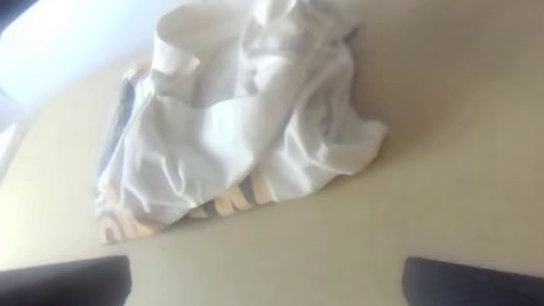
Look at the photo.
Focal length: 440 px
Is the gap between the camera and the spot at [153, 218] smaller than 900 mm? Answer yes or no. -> yes
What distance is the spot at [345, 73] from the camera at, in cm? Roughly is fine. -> 38 cm
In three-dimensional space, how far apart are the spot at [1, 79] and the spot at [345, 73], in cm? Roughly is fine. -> 113 cm
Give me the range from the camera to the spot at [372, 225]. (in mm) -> 298 mm
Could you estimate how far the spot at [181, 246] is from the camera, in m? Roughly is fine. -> 0.39 m
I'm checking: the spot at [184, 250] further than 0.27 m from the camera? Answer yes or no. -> yes
